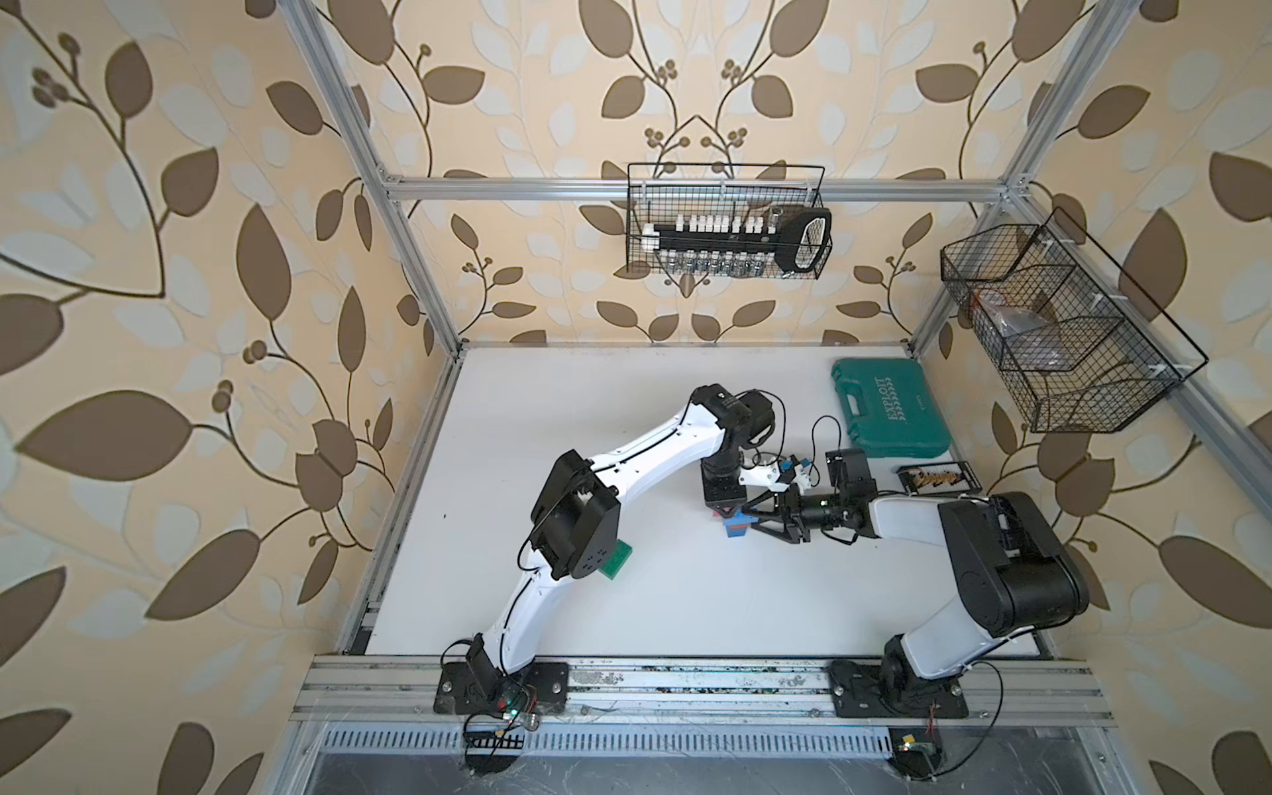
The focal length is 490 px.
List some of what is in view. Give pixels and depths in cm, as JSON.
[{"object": "dark green lego brick", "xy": [621, 552], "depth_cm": 88.2}, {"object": "plastic bag in basket", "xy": [1029, 339], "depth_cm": 71.0}, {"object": "green plastic tool case", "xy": [891, 409], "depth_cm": 103.6}, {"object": "back wire basket", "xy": [657, 193], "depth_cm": 92.6}, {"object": "aluminium front rail", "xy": [324, 691], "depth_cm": 76.5}, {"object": "black socket tool set", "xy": [786, 240], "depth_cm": 84.8}]
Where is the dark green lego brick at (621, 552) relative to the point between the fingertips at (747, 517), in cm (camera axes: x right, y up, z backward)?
-22.8, -6.4, -0.3
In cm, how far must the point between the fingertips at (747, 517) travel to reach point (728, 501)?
14.8
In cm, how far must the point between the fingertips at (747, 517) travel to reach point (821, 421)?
21.7
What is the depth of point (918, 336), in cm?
122.2
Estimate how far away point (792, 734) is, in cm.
71.7
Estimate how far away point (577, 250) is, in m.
1.05
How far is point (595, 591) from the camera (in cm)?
88.6
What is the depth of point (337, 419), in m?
0.84
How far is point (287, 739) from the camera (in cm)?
72.4
